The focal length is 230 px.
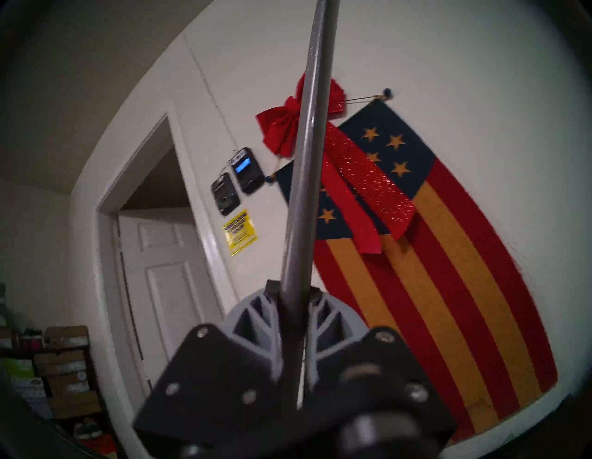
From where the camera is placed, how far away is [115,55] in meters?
1.072

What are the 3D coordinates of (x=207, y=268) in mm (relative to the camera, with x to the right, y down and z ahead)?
(-562, 261, 1425)

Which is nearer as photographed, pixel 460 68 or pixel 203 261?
pixel 460 68

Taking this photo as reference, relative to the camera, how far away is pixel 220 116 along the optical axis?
0.774 m

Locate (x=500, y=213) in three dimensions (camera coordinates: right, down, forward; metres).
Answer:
(0.382, -0.027, 0.364)

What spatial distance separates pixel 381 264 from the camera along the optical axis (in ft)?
1.455

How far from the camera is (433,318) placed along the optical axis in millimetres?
385

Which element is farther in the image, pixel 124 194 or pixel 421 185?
pixel 124 194

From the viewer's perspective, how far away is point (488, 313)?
34.4 centimetres

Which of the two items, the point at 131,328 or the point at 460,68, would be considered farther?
the point at 131,328

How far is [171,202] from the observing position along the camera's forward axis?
162.8cm

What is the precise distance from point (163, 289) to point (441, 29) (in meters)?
1.594

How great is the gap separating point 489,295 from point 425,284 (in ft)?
0.381

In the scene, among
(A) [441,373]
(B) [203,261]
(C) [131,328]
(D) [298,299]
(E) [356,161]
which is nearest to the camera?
(D) [298,299]

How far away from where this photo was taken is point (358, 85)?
0.540 metres

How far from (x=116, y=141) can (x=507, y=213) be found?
179.9cm

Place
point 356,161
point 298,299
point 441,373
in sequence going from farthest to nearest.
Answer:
point 356,161 > point 441,373 > point 298,299

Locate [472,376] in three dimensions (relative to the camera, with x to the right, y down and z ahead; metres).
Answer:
(0.321, 0.268, 0.332)

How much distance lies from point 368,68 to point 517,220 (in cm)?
49.4

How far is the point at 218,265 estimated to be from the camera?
2.102ft

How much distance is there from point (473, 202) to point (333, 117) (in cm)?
37.4

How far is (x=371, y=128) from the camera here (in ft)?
1.645

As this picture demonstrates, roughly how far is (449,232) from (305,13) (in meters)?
0.862
